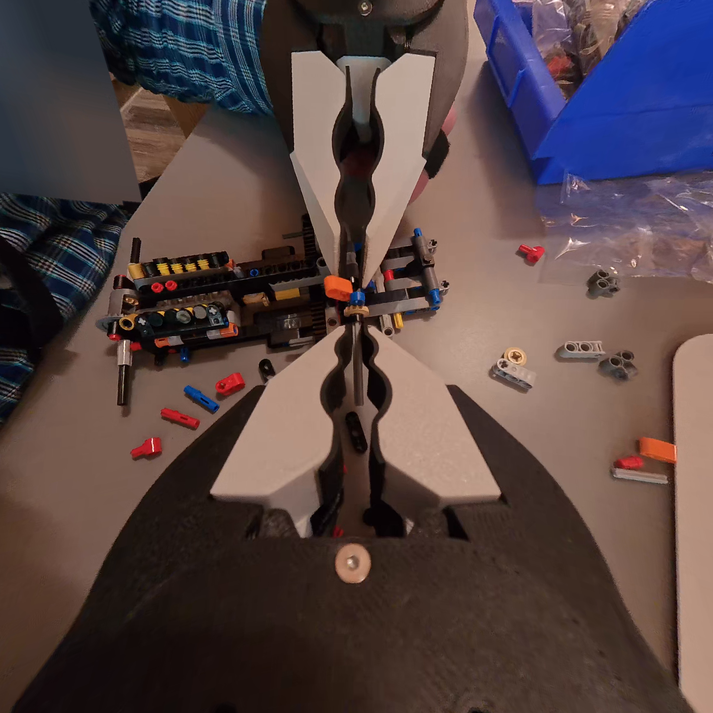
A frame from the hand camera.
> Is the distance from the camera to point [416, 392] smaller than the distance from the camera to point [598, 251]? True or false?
True.
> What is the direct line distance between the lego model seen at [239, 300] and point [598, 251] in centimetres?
About 24.0cm.
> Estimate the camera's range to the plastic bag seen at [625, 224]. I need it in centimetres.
About 20.5cm.
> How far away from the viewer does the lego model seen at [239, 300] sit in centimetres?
About 19.3cm.
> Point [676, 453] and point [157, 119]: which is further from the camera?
Point [157, 119].
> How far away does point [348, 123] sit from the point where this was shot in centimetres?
About 14.6cm.
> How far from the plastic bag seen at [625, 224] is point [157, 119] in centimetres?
About 217.7cm.
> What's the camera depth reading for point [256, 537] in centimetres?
About 6.0cm.
